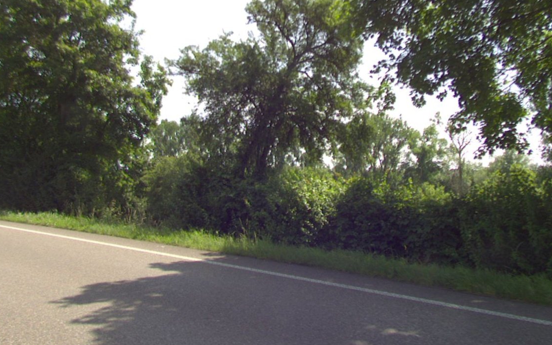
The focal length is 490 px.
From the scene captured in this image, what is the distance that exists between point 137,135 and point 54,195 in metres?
3.57

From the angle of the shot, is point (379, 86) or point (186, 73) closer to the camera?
point (379, 86)

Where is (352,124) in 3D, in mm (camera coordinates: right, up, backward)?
(2391, 1495, -15689)

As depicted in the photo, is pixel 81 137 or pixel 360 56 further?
pixel 81 137

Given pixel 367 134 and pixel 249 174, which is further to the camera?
pixel 367 134

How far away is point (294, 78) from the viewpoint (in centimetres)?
1438

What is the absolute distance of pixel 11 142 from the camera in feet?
59.5

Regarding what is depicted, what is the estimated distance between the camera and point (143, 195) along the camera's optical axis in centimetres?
4713

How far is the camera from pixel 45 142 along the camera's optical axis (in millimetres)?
19074

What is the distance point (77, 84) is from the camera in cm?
1672

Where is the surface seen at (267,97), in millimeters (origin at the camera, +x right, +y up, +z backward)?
(-240, 2025, -13633)

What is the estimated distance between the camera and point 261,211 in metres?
11.5

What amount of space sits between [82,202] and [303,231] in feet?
28.8

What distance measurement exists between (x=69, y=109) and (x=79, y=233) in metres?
7.39

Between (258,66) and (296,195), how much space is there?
4888 millimetres

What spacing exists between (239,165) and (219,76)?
243 centimetres

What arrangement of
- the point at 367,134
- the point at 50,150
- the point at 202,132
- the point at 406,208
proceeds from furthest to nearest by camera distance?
the point at 50,150 → the point at 367,134 → the point at 202,132 → the point at 406,208

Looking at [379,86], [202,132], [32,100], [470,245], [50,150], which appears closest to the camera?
[470,245]

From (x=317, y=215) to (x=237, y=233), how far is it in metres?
2.09

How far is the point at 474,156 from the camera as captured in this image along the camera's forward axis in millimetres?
10883

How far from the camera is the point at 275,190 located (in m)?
12.1

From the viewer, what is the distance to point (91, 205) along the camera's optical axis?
643 inches

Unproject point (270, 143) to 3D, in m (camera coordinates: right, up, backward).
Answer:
(-0.16, 0.77, -13.75)
